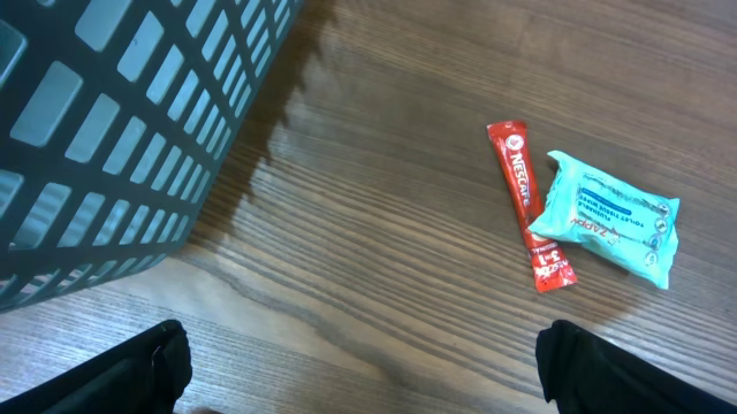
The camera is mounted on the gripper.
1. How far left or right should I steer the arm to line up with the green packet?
0.192 m right.
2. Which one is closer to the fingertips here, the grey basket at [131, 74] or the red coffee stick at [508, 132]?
The grey basket.
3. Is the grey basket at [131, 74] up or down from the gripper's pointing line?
Up.
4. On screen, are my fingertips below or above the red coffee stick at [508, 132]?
Below.
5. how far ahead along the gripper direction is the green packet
0.203 m.
